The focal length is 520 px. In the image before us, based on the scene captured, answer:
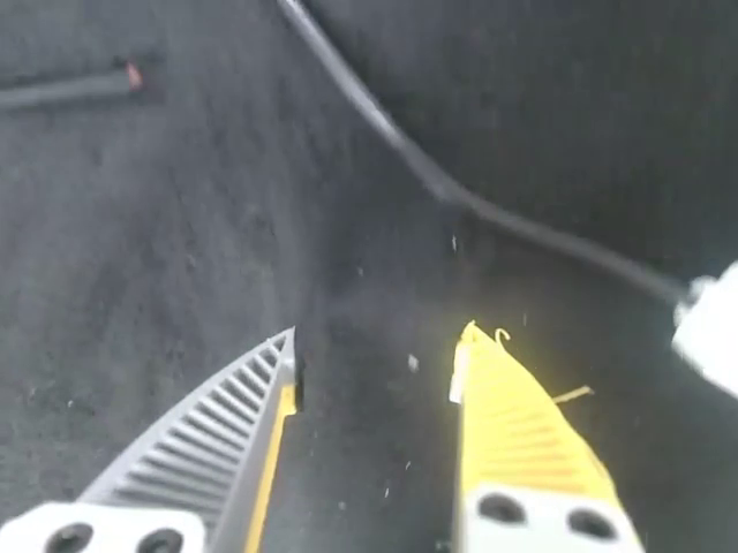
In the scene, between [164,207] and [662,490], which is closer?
[164,207]

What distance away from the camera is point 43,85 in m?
0.113

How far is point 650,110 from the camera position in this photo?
12.4 cm

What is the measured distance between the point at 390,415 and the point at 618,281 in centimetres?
7.3

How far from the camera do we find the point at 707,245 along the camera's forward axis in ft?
0.451

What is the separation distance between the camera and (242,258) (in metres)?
0.131

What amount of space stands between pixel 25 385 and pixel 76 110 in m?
0.076

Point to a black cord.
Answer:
(462, 195)

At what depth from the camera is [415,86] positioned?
4.66 inches

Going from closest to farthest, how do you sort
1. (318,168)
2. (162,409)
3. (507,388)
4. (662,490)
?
(507,388)
(318,168)
(162,409)
(662,490)

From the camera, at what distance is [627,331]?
14.6 centimetres

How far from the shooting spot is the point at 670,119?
0.125 m

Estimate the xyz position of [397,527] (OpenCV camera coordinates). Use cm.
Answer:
(1.4, 8.3, 17.0)

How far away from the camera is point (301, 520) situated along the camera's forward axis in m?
0.166

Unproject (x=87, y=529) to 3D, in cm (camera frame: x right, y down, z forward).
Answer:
(-3.5, 3.4, 6.9)

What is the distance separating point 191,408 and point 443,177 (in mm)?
76

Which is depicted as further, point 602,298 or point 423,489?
point 423,489

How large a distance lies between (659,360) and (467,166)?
82mm
